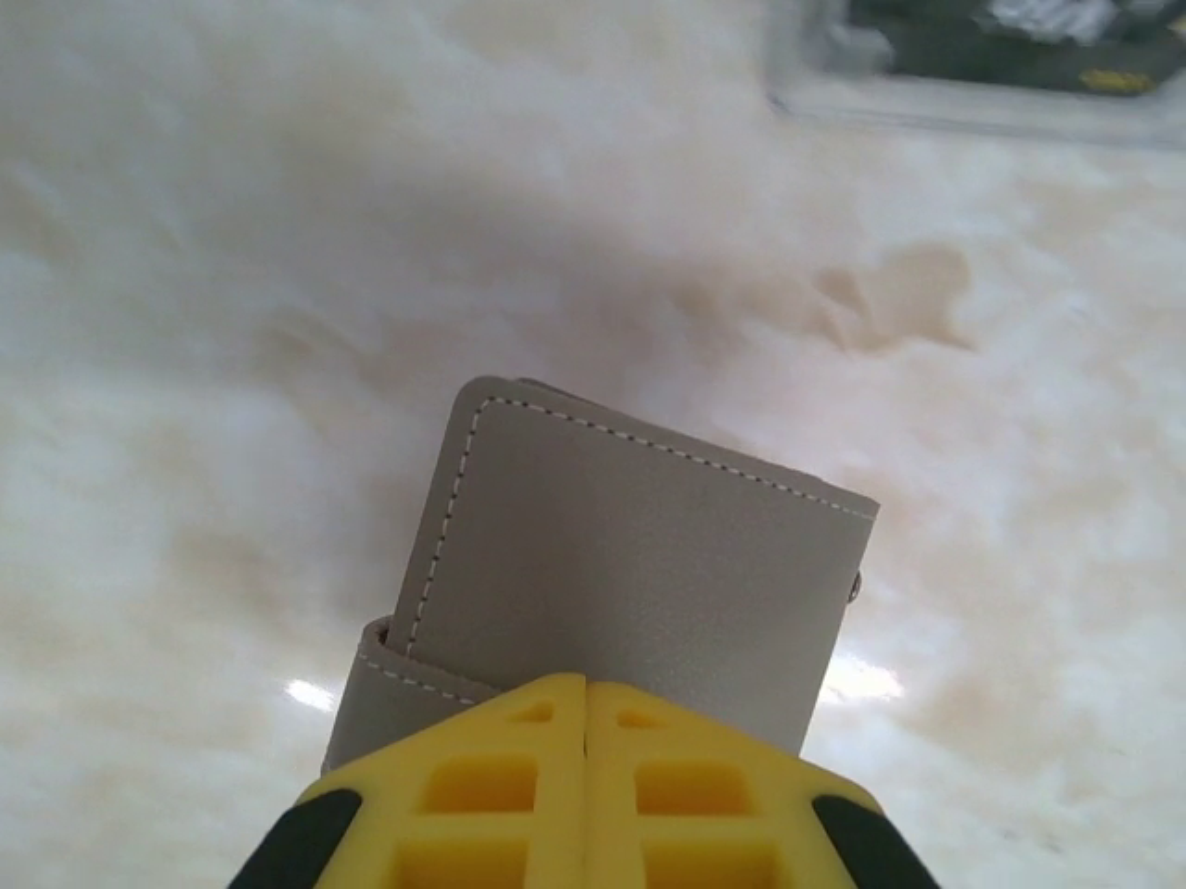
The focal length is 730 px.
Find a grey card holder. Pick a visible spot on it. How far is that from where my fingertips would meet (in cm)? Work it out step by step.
Where the fingertips would meet: at (587, 716), depth ~ 9.4 cm
Grey card holder: at (603, 545), depth ~ 9.7 cm
Ahead = object depth - fingertip depth = 9.7 - 9.4 = 0.3 cm
Right of the fingertips ~ 0.2 cm
Down from the fingertips ~ -2.2 cm
Distance = sqrt(ahead**2 + right**2 + down**2) = sqrt(0.3**2 + 0.2**2 + (-2.2)**2) = 2.2 cm
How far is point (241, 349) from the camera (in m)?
0.17
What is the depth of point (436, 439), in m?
0.17
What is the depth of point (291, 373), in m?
0.17
